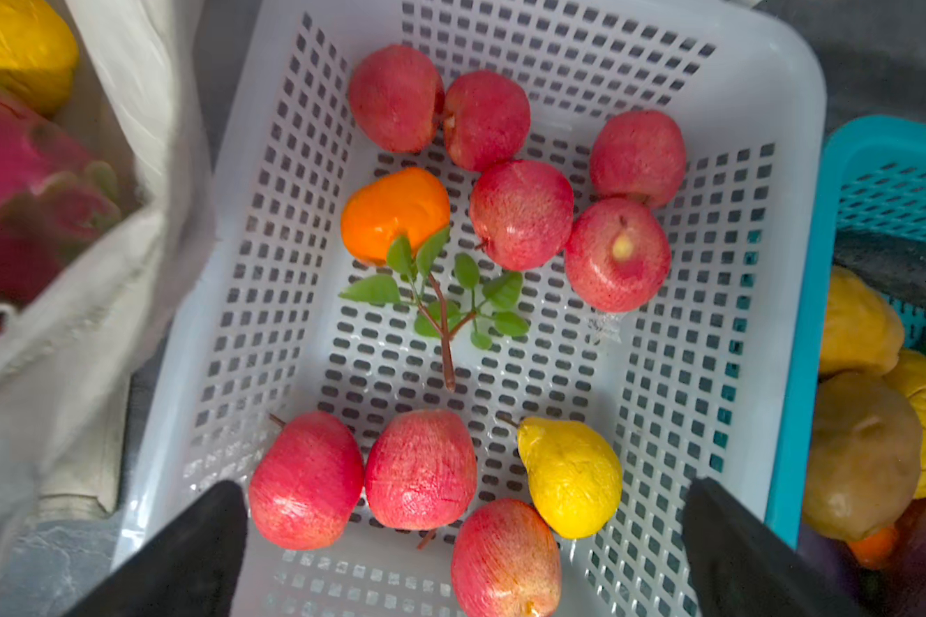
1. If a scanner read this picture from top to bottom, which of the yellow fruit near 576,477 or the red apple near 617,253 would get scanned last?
the yellow fruit
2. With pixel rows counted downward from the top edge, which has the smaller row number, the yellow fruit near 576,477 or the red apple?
the red apple
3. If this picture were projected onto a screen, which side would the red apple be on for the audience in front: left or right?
right
